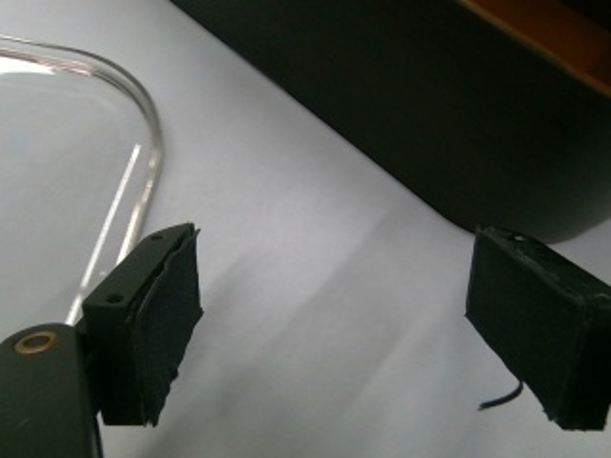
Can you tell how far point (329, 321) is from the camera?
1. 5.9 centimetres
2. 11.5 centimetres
2
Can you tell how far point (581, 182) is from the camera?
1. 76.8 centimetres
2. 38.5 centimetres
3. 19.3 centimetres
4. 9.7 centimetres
4
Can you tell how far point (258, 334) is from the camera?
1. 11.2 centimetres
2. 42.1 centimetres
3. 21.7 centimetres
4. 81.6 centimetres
1
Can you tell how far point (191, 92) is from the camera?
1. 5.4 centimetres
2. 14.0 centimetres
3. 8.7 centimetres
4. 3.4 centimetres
2
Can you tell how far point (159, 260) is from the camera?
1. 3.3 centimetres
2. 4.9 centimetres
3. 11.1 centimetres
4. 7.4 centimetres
4
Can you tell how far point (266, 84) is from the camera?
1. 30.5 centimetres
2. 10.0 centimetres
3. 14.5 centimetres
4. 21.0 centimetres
3
